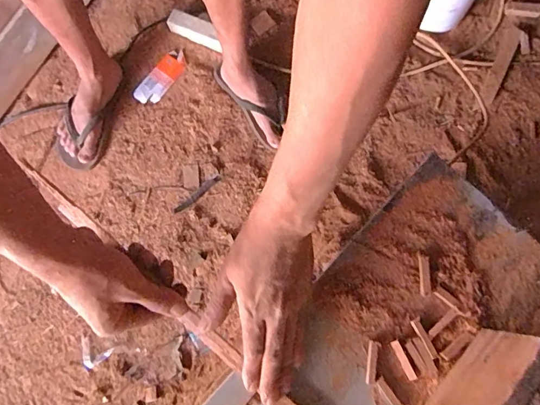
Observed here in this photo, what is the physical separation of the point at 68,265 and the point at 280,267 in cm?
18.2

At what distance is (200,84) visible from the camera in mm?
1055

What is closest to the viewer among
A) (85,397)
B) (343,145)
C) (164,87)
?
(343,145)

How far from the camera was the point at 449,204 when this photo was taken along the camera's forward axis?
47.6 centimetres

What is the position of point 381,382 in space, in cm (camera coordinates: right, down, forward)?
(11.1, 17.9, 44.1)

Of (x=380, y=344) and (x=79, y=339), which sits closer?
(x=380, y=344)

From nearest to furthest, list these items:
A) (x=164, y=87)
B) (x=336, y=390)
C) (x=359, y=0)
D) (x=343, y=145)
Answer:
(x=359, y=0)
(x=343, y=145)
(x=336, y=390)
(x=164, y=87)

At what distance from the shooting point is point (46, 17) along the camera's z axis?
0.794m

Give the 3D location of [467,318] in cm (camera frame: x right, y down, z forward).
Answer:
(20.3, 11.8, 45.0)

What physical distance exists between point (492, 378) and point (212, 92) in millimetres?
861

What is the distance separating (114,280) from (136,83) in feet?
2.578

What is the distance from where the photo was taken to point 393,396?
440mm

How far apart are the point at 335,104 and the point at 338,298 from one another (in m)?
0.222

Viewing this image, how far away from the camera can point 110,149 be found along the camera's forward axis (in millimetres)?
1020

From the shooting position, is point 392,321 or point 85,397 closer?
point 392,321

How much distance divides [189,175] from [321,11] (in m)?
0.754

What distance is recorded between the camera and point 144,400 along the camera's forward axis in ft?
3.050

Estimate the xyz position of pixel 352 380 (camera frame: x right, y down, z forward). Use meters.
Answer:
(0.083, 0.178, 0.442)

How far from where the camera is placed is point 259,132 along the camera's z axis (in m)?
1.013

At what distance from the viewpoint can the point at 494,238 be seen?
0.472m

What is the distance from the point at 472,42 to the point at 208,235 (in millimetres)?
819

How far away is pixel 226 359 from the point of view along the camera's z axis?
1.425ft

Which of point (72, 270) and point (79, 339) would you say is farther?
point (79, 339)
